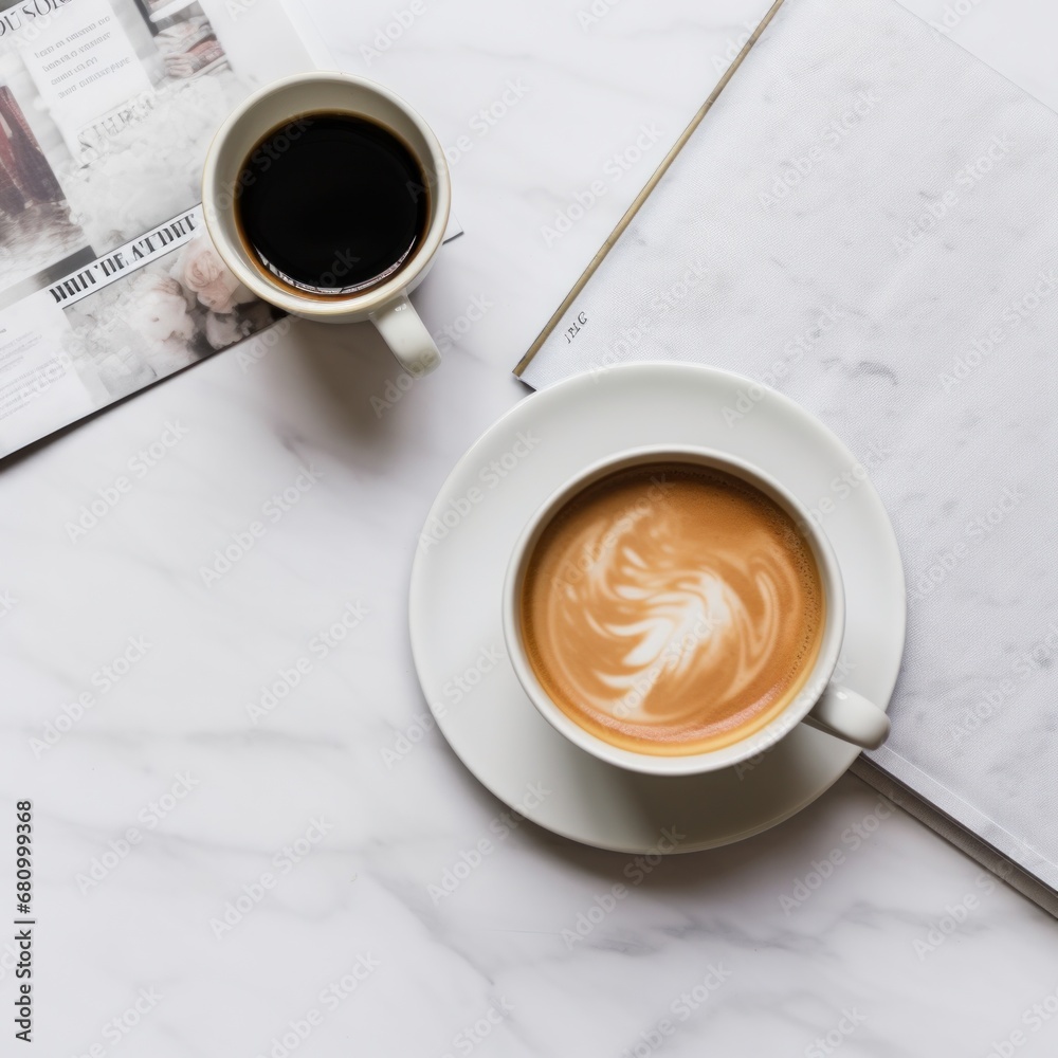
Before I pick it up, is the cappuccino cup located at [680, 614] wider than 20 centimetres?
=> no
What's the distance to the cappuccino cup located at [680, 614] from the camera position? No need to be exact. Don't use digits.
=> forty-four centimetres
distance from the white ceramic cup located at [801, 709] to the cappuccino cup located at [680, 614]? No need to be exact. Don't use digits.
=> five centimetres
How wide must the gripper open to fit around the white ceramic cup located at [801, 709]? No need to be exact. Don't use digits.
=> nine centimetres
